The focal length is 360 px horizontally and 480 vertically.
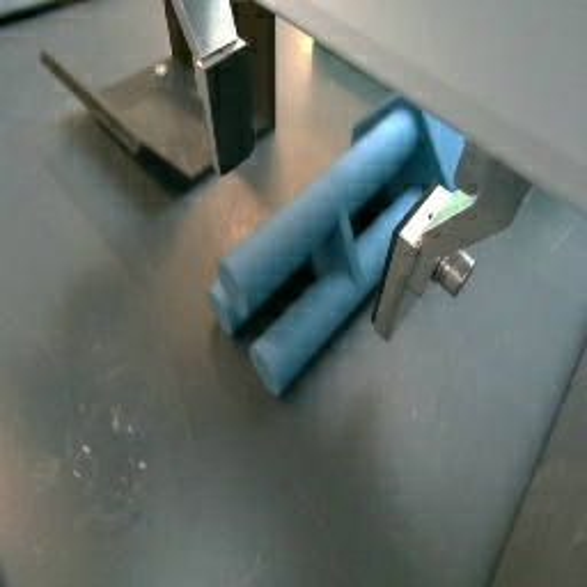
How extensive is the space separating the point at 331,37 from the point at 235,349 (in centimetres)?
11.3

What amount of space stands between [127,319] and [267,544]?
0.103 meters

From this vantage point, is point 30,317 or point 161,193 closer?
point 30,317

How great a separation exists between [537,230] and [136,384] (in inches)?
9.05

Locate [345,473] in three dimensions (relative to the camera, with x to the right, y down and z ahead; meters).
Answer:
(0.023, 0.053, 0.139)

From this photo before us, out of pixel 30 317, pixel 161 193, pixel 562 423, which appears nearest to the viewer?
pixel 562 423

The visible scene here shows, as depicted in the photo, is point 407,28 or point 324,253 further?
point 324,253

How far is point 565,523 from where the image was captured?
114 millimetres

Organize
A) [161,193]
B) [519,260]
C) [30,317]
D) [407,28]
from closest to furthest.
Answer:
[407,28], [30,317], [519,260], [161,193]

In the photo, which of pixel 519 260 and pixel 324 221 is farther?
pixel 519 260

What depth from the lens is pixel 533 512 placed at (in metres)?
0.122

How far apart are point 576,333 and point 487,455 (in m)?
0.076

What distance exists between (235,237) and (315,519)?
0.120m

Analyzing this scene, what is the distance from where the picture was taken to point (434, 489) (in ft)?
0.446

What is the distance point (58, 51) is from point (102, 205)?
0.191 m

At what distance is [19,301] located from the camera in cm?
17.9

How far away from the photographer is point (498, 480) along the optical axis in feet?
0.453

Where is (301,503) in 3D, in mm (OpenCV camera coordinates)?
(5, 59, 133)

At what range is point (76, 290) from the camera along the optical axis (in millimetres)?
183

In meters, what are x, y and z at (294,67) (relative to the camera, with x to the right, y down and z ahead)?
(0.007, -0.149, 0.314)

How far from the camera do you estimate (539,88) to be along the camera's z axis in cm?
5.4

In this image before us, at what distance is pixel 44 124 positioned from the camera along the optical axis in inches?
10.28

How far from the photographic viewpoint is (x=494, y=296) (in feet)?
0.606
